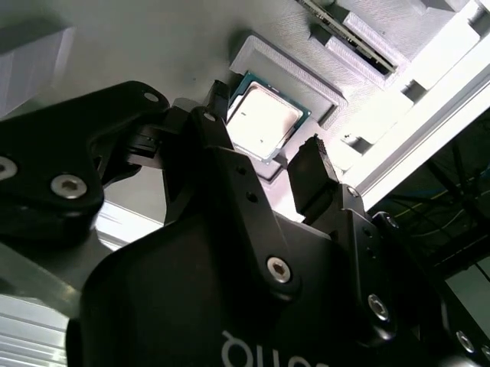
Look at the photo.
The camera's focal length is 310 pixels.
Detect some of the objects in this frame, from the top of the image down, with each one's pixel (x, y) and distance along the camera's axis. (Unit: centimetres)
gray plastic block: [34, 53]; 11.8 cm
computer CPU chip: [262, 119]; 14.9 cm
aluminum profile: [32, 333]; 30.8 cm

